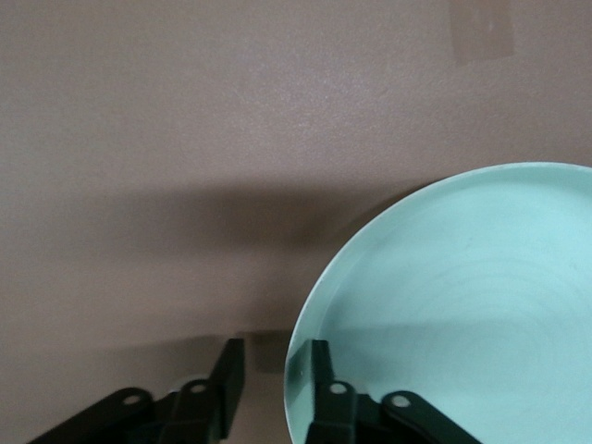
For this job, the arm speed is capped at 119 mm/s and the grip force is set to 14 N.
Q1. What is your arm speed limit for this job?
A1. My arm speed is capped at 119 mm/s for this job.

Q2. Would point (x=252, y=403) be farther from the viewpoint than point (x=138, y=21)? Answer yes or no.
A2. yes

Q3. Please tell me the depth of point (x=39, y=19) as seen from the camera. Answer in cm. Digits only.
A3. 13.6

Q4. Check whether the distance from the camera to the green plate located at (x=462, y=296) is below 9 centimeters. Answer yes or no.
A4. no

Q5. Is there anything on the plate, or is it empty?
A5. It looks empty.

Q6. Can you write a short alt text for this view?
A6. A pale turquoise plate on a brownish surface, with two black gripper fingers at its near edge.

Q7. Distance of point (x=224, y=66) from the lens? Answer in cm. Digits only.
A7. 13.8

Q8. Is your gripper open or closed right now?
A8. My gripper is open, with a gap between its two fingers.

